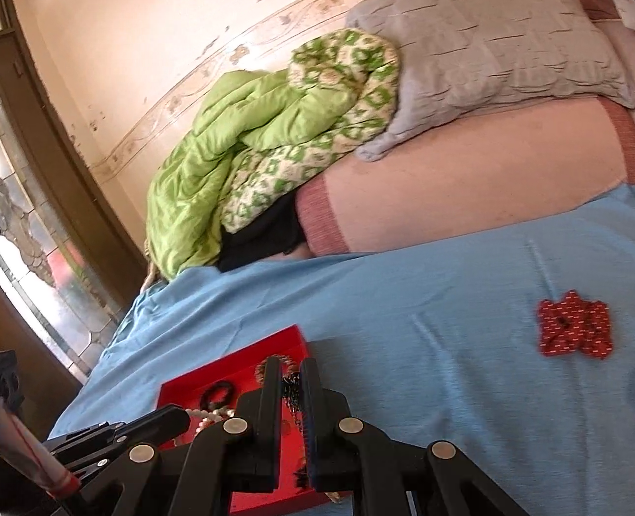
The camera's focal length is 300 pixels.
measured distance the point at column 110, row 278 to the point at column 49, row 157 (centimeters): 60.6
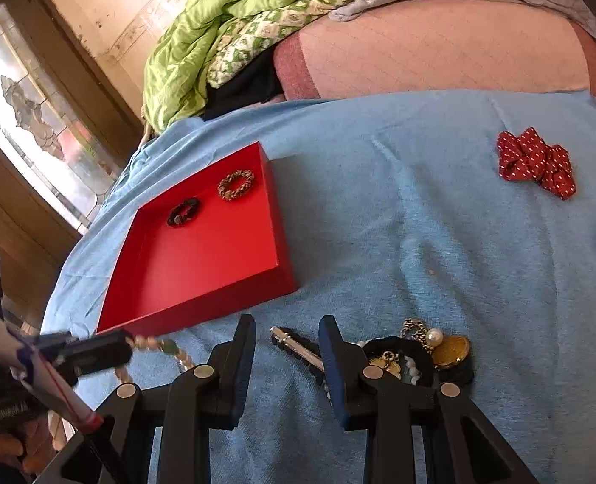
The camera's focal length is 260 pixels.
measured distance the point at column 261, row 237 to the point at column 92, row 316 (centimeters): 30.7
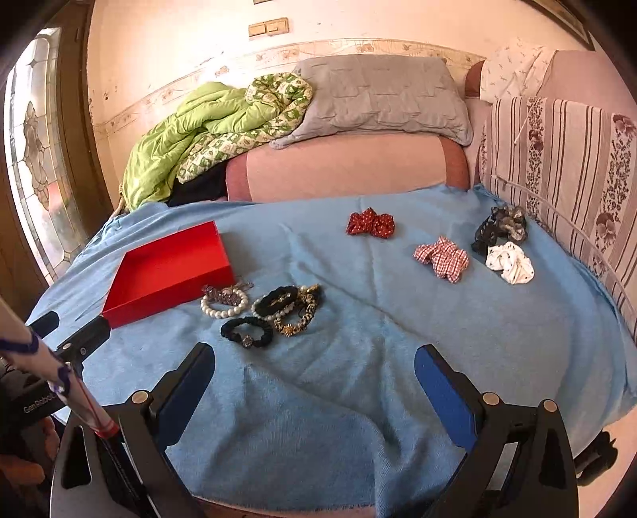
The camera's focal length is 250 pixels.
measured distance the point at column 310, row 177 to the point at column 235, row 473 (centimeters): 72.2
